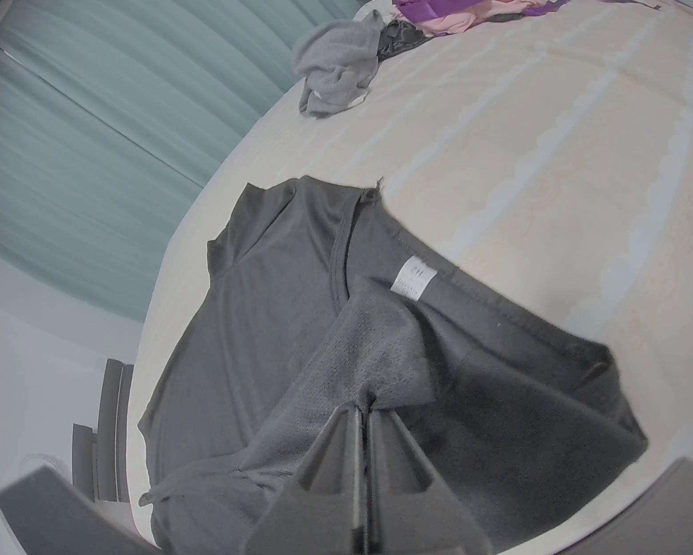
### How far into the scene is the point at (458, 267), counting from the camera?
Roughly 11.3cm.

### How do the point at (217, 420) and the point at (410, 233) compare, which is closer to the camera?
The point at (410, 233).

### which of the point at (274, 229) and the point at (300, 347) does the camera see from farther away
The point at (274, 229).

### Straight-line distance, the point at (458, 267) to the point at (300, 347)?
Roughly 11.1cm.

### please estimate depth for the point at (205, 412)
Roughly 20.3cm.

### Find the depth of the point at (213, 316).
Roughly 26.4cm.

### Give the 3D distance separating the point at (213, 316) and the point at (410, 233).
Roughly 25.3cm.

